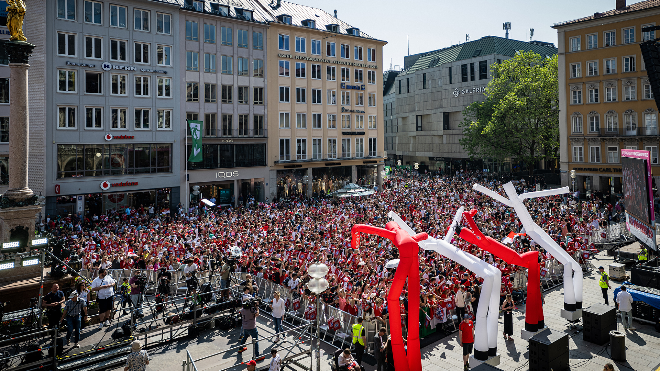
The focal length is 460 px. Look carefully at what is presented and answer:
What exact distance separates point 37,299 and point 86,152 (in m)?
24.8

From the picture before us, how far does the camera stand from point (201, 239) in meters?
24.9

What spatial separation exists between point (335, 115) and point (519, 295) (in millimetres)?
37181

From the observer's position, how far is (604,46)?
151ft

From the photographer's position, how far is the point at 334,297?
15508 millimetres

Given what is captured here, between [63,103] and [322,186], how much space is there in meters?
25.9

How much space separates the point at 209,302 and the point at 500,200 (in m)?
10.8

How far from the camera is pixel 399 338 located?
11266 mm

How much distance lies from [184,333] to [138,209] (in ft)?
85.4

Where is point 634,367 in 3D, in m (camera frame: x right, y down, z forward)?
(8.43, 5.05, 12.68)

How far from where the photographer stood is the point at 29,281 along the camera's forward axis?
15.3 m

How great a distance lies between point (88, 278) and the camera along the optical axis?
1977cm

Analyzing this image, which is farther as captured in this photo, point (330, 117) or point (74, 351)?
point (330, 117)

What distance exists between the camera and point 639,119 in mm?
43875

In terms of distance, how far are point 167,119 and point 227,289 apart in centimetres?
2841

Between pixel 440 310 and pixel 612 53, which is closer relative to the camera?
pixel 440 310

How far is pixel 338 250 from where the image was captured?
20750 millimetres

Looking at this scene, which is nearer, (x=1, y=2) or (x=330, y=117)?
(x=1, y=2)

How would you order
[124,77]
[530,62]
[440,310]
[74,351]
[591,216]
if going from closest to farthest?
[74,351]
[440,310]
[591,216]
[124,77]
[530,62]

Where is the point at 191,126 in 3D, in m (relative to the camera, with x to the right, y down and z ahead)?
(-11.95, -5.13, 39.56)

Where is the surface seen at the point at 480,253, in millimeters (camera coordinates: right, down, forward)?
(6699, 3009, 20359)

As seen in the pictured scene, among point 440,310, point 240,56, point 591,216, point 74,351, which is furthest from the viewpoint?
point 240,56

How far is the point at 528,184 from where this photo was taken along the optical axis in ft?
162
